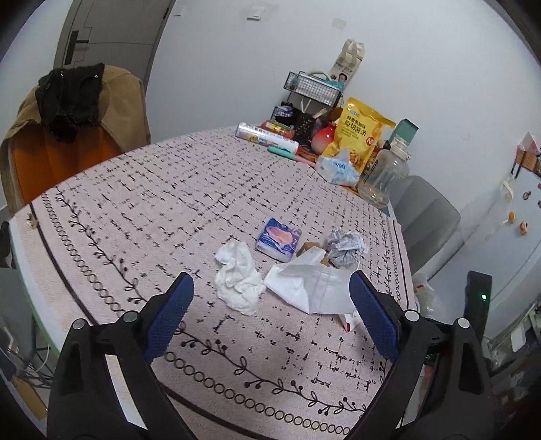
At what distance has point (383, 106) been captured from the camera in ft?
2.69

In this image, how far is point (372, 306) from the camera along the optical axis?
0.09 m

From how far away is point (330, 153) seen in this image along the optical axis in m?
0.76

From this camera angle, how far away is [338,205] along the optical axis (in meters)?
0.51

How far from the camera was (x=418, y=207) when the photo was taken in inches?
32.35

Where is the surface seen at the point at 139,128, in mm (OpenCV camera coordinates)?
(-396, -272, 500)

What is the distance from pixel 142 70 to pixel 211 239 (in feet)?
6.49

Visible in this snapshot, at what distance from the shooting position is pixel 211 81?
1.17 m

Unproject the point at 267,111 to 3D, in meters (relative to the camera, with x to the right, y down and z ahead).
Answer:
(-0.011, -0.634, 1.128)

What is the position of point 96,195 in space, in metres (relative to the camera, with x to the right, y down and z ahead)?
(-0.274, -0.036, 0.243)

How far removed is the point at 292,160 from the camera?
0.63 m

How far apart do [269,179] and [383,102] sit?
0.81 meters

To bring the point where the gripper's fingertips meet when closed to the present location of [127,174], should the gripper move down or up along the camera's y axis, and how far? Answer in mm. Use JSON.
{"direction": "up", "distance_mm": 114}

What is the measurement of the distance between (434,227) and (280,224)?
774 mm

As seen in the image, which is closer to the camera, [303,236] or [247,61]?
[303,236]

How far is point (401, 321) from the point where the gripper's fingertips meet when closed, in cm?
8.5

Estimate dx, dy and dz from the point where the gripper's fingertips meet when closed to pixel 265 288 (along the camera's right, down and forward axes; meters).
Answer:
(-0.005, 0.046, 0.102)

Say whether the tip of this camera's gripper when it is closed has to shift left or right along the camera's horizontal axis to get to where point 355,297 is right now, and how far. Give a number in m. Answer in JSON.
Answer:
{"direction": "right", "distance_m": 0.050}

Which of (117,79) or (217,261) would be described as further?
(117,79)

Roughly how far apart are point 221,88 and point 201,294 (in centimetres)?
136.8

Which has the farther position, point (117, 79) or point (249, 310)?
point (117, 79)

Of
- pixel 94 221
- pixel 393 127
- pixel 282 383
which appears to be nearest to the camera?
pixel 282 383

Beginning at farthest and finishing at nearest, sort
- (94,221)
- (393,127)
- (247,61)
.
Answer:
(247,61), (393,127), (94,221)

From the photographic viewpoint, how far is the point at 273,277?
241 millimetres

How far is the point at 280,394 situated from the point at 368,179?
628 millimetres

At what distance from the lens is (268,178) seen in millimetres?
478

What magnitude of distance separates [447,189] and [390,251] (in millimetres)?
823
